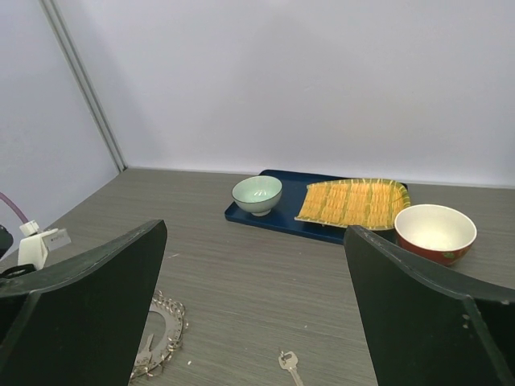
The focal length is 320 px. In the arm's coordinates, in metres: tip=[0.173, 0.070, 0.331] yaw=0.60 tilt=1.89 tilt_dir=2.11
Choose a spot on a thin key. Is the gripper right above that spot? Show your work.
Thin key: pixel (288, 361)
Going straight down, the gripper lands: below the image
Gap right in the image ~ -0.017 m
Gap up in the image ~ 0.121 m
Image right, in the arm's axes = (cos(yaw), sin(yaw)) = (cos(0.60), sin(0.60)) = (0.825, 0.565)
Image up, in the arm's axes = (-sin(yaw), cos(yaw)) = (-0.565, 0.825)
Move = gap right * image right + gap up * image up = -0.017 * (0.825, 0.565) + 0.121 * (-0.565, 0.825) = (-0.082, 0.090) m
New position = tip + move = (0.173, 0.070) + (-0.082, 0.090) = (0.091, 0.160) m
Length of the move = sqrt((-0.082)**2 + 0.090**2) = 0.122 m
Lined up (within 0.02 m)? 0.122 >= 0.02, so no
